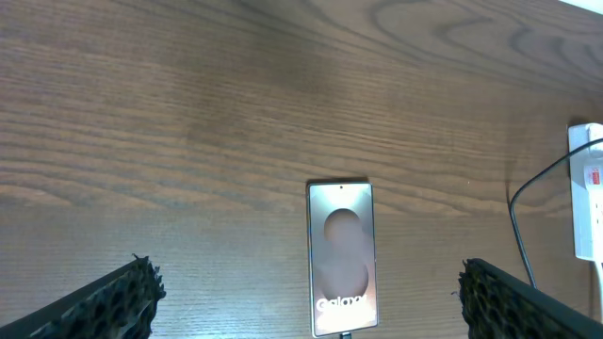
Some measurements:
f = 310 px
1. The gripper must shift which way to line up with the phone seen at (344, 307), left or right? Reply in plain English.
Right for the phone.
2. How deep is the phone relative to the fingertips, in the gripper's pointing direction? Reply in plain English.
15.9 cm along the approach axis.
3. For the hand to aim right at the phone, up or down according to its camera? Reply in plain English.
Down.
